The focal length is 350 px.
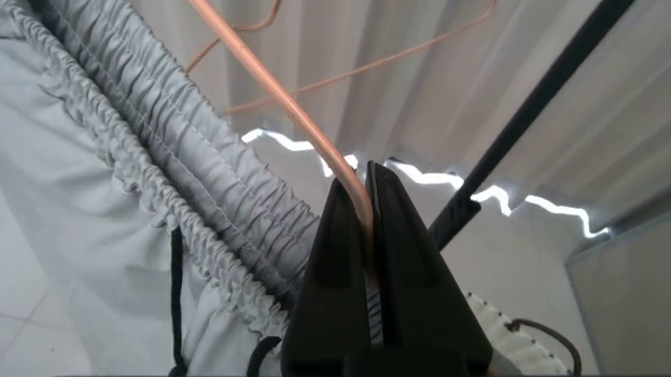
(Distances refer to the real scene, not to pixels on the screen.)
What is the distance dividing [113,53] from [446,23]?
0.93 meters

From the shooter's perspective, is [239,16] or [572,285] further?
[572,285]

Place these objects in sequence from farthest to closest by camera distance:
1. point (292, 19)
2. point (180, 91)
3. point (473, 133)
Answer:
point (473, 133) → point (292, 19) → point (180, 91)

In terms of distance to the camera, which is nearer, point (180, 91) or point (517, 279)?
point (180, 91)

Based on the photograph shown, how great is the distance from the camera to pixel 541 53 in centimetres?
93.3

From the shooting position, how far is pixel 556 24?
0.87m

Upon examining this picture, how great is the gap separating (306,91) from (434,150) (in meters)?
0.51

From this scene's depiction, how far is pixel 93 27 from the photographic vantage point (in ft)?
0.56

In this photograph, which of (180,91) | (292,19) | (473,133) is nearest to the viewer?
(180,91)

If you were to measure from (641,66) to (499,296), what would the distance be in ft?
2.62

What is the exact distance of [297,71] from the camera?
1.11 metres

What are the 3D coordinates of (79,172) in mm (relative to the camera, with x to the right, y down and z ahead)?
(-139, -9, 185)

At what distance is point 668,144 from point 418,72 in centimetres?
83.3

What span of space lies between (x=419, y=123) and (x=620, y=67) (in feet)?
1.83

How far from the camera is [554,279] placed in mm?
1284

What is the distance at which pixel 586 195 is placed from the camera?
1343 mm

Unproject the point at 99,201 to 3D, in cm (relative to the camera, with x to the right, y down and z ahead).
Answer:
(-13.0, 0.7, 18.8)

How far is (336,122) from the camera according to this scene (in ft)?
4.04

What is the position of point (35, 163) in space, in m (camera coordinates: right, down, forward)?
(-0.174, -0.015, 0.196)

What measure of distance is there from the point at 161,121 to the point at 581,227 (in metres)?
1.65

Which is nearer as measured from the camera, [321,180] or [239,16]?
[239,16]

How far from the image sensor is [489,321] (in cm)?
72.8

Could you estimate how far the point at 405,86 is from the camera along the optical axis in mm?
1081
